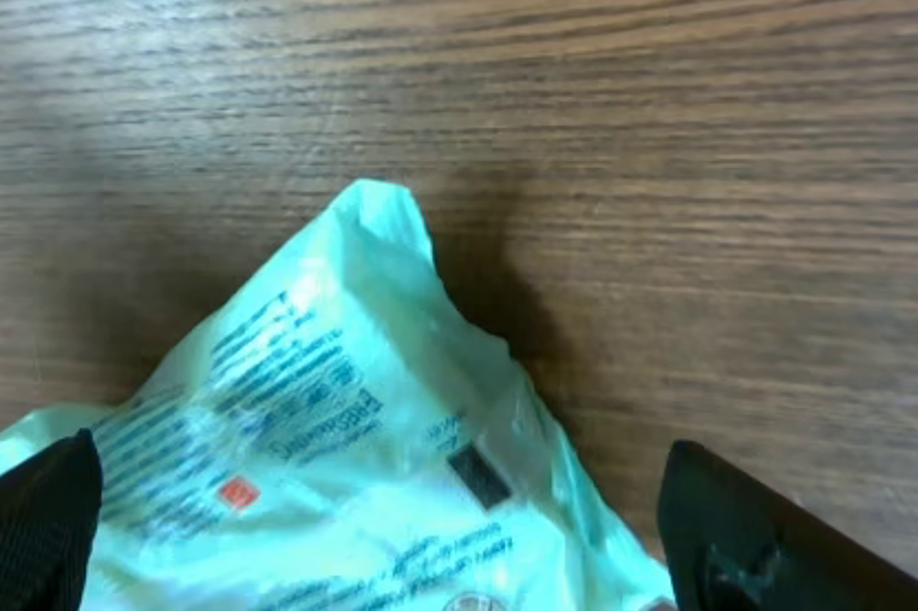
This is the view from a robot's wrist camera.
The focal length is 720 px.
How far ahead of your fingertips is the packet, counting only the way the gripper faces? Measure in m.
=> 0.010 m.
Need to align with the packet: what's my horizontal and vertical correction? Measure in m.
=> Left 0.005 m, down 0.010 m.
